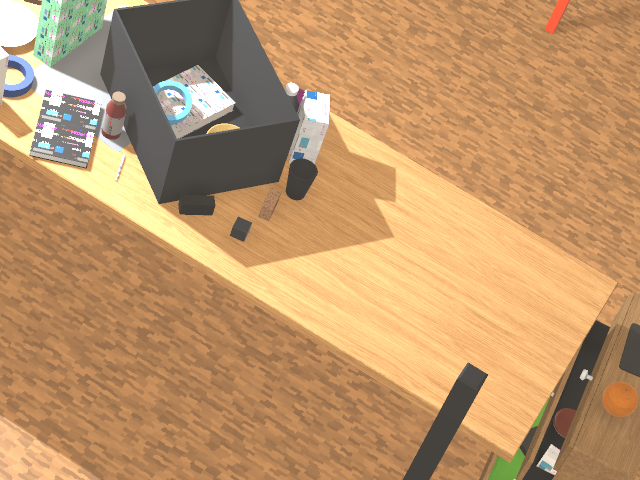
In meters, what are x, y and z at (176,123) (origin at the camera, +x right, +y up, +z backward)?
(-0.332, 0.269, -4.146)

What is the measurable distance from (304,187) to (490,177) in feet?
4.911

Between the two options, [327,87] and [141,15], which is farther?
[327,87]

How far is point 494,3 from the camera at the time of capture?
19.584 feet

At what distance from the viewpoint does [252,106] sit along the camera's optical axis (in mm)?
4200

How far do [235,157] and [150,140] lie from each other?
0.635 feet

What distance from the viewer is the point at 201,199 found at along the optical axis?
402.3 centimetres

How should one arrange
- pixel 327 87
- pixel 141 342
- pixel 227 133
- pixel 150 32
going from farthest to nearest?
pixel 327 87 > pixel 141 342 > pixel 150 32 > pixel 227 133

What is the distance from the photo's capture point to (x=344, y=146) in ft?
14.024

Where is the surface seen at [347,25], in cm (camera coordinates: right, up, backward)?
(8.8, 68.7, -573.8)

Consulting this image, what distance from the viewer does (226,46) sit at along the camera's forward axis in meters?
4.274

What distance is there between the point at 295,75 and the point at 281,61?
6.7 centimetres

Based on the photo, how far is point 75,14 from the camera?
13.589ft

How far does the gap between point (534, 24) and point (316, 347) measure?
160.8 cm

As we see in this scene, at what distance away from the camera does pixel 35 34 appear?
422.6 centimetres

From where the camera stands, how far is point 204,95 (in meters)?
4.224

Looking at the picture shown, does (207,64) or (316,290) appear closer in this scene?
(316,290)
